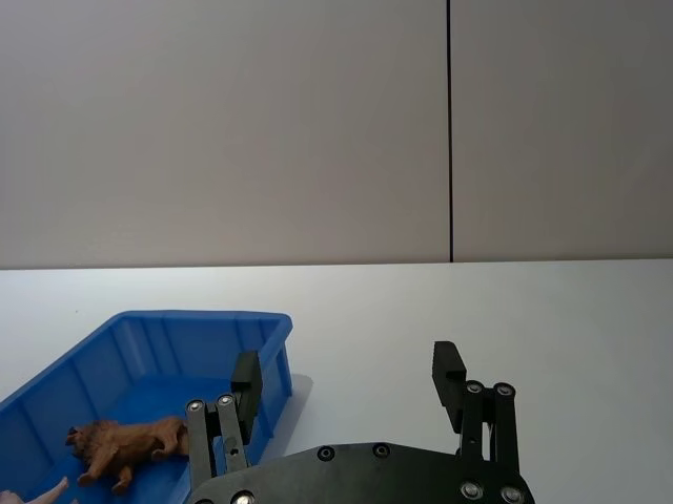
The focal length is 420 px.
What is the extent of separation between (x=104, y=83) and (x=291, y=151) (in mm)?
283

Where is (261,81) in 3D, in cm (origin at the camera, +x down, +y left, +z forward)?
(-22.3, 9.5, 53.6)

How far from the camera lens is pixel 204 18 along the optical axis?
520mm

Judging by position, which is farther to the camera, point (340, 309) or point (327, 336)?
point (340, 309)

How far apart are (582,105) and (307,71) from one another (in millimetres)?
326

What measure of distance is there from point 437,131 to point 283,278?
28.4 cm

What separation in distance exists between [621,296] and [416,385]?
0.868 feet

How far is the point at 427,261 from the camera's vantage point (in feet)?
1.92

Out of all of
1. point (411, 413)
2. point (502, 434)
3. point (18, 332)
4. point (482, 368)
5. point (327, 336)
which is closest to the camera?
point (502, 434)

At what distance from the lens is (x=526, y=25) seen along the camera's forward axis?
1.480ft

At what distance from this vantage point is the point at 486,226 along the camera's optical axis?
55.0cm

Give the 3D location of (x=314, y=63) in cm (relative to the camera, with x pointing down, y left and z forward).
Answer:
(-23.6, 2.5, 51.5)

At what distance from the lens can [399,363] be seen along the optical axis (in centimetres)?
39.2

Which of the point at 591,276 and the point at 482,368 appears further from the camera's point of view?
the point at 591,276

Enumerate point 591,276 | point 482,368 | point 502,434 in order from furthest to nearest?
point 591,276 → point 482,368 → point 502,434

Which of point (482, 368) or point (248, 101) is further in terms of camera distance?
point (248, 101)

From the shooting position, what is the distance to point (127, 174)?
0.63 meters

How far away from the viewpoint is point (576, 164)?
0.49 m

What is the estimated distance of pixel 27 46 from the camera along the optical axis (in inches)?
22.61

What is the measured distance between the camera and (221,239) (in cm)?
64.1

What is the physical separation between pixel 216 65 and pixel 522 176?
41.8 cm

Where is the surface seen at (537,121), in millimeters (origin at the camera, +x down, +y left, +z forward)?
(-155, -240, 486)

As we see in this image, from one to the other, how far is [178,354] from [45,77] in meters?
0.48
